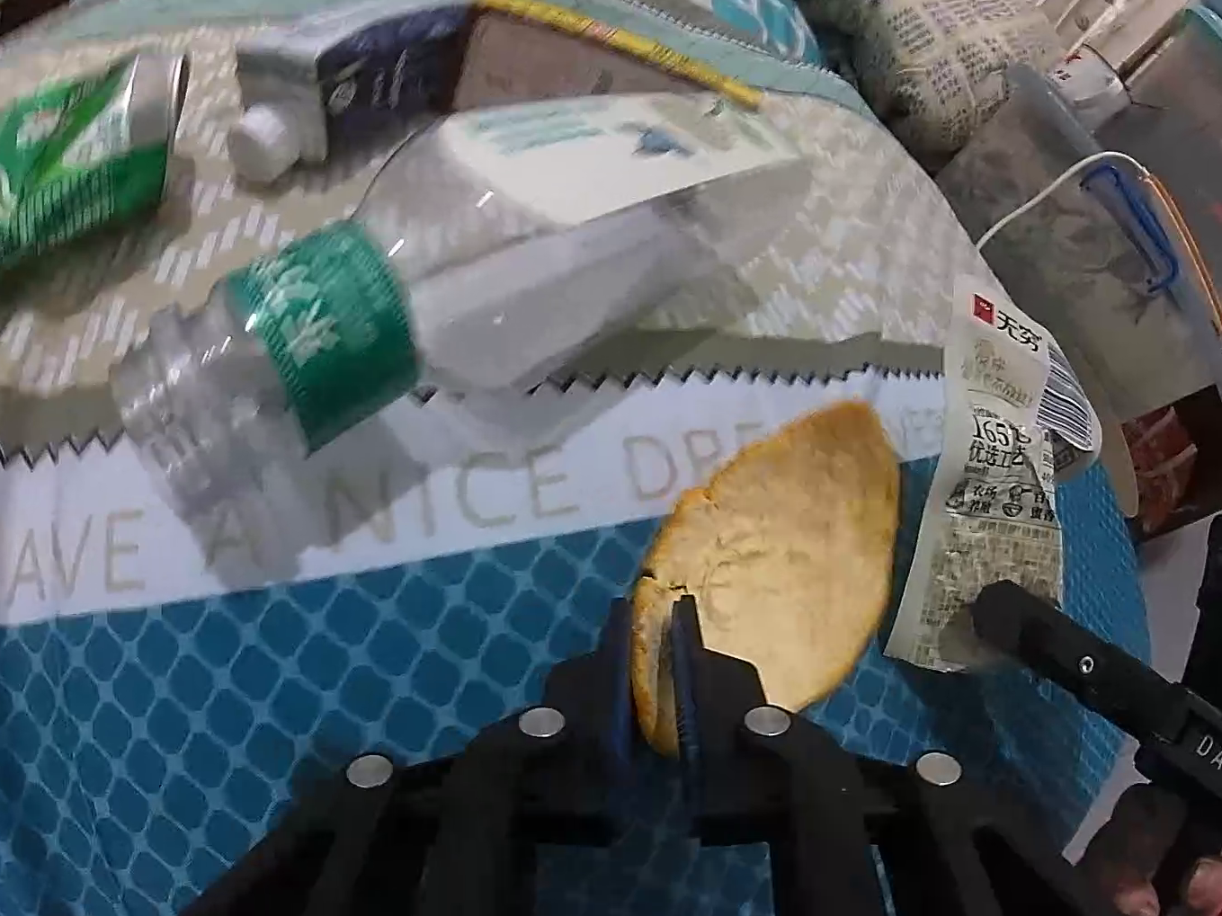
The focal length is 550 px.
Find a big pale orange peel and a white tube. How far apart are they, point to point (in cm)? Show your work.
Big pale orange peel: at (775, 538), depth ≈ 13.4 cm
White tube: at (334, 89), depth ≈ 11.9 cm
Difference across the image ≈ 19.1 cm
Depth difference = 13.4 − 11.9 = 1.5 cm
Total distance = √(difference across the image² + depth difference²) = √(19.1² + 1.5²) = 19.2 cm
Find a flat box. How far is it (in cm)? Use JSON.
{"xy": [577, 62], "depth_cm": 16.1}
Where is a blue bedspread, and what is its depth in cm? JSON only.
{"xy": [218, 691], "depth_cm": 8.4}
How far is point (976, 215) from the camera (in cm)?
53.8
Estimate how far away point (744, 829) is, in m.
0.064
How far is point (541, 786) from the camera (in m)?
0.068
